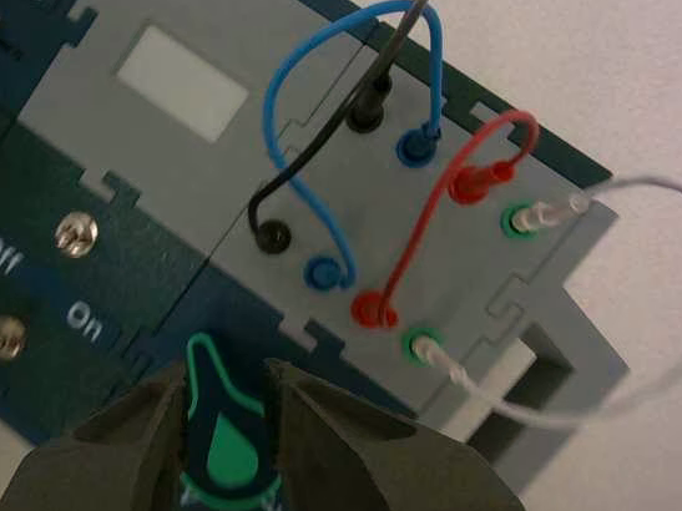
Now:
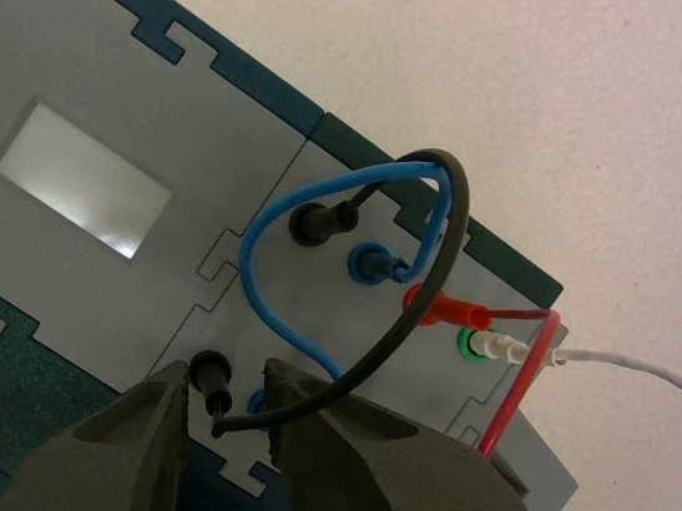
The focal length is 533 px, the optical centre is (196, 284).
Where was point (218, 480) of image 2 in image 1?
[277, 333]
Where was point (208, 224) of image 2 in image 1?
[277, 116]
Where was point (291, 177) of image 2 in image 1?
[348, 76]
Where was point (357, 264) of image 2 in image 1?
[404, 148]
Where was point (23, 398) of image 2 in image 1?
[124, 252]
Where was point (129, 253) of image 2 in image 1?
[212, 139]
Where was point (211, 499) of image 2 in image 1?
[270, 348]
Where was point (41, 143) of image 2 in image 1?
[151, 54]
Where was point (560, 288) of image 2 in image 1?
[606, 175]
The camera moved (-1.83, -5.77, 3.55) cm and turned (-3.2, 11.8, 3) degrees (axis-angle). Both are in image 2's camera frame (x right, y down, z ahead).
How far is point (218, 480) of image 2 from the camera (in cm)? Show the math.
In image 1: (277, 333)
Lens distortion: small
With the camera's turn undone = (277, 333) rotated by (3.2, -11.8, -3) degrees = (168, 301)
Disparity in y = 301 - 480 = -179 px
Pixels from centre = 301 - 284 = 17 px
Depth = (focal length · move down - pixels from centre · move ahead) / disparity = (533 · (-5.77) - 17 · 3.55) / (-179) = (-3075.41 - 60.35) / (-179) = -3135.76 / (-179) = 17.5 cm
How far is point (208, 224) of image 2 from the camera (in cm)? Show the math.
In image 1: (277, 116)
Lens distortion: small
With the camera's turn undone = (277, 116) rotated by (3.2, -11.8, -3) degrees = (157, 83)
Disparity in y = 83 - 224 = -141 px
Pixels from centre = 83 - 284 = -201 px
Depth = (focal length · move down - pixels from centre · move ahead) / disparity = (533 · (-5.77) - (-201) · 3.55) / (-141) = (-3075.41 - (-713.55)) / (-141) = -2361.86 / (-141) = 16.8 cm
